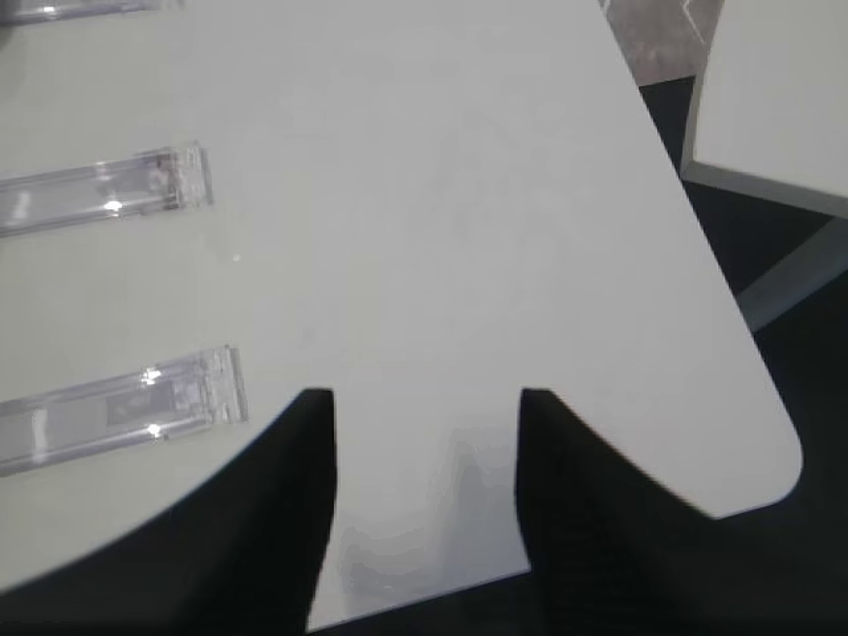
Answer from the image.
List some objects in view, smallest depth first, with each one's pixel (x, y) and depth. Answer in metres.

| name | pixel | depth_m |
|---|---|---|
| clear plastic tube | [202, 391] | 0.318 |
| clear plastic tube | [163, 179] | 0.362 |

